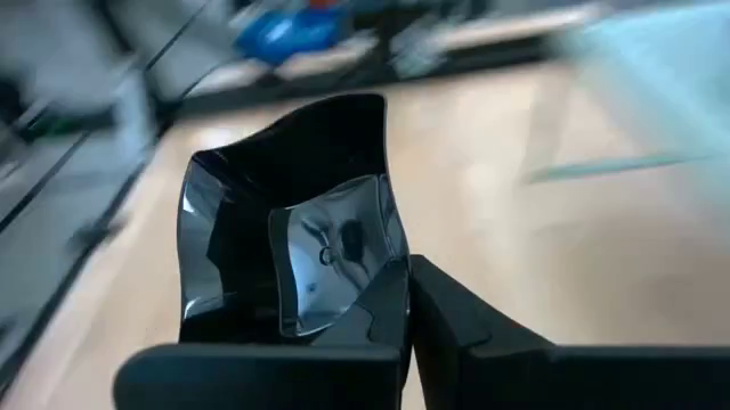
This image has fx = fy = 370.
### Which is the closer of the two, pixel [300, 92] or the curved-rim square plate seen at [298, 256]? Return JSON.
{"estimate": "curved-rim square plate seen at [298, 256]"}

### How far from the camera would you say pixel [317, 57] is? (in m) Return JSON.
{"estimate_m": 0.612}

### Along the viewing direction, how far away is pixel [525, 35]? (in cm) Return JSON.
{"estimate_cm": 56.9}

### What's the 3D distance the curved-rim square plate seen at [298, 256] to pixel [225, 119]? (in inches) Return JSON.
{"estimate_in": 18.8}

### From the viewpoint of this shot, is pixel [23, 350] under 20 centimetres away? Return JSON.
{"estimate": false}

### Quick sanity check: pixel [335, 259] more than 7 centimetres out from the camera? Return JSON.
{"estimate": true}

